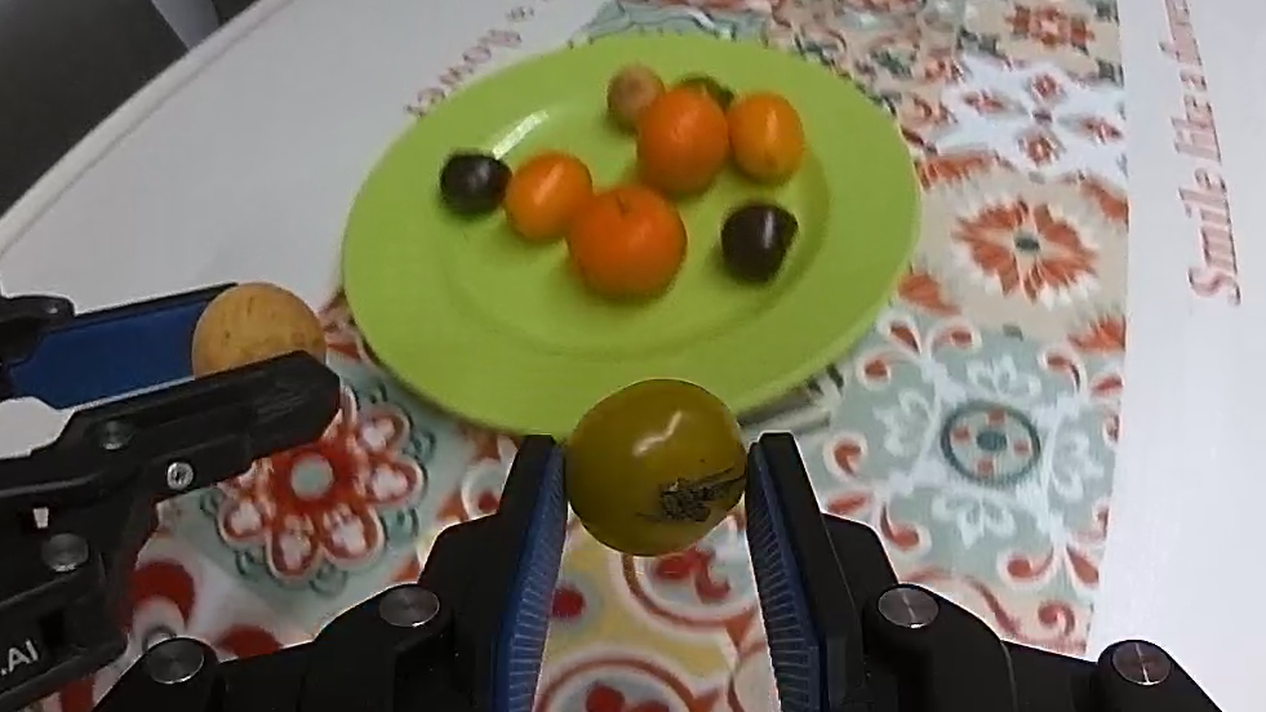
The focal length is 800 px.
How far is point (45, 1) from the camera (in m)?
0.643
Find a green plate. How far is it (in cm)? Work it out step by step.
Position in the image: (483, 323)
Endpoints: (344, 270), (916, 192)
Size in pixels = √((916 − 344)² + (270 − 192)²) = 577 px
True size ≈ 21.4 cm
Depth = focal length × true size / size in pixels = 800 × 21.4 / 577 = 29.7 cm
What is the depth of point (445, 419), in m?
0.254
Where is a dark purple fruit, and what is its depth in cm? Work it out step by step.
Position in the image: (755, 230)
Endpoints: (737, 278), (771, 204)
Size in pixels = √((771 − 737)² + (278 − 204)²) = 81 px
True size ≈ 2.8 cm
Depth = focal length × true size / size in pixels = 800 × 2.8 / 81 = 27.7 cm
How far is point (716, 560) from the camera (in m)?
0.210
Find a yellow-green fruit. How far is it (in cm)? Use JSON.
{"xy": [654, 462], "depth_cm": 11.6}
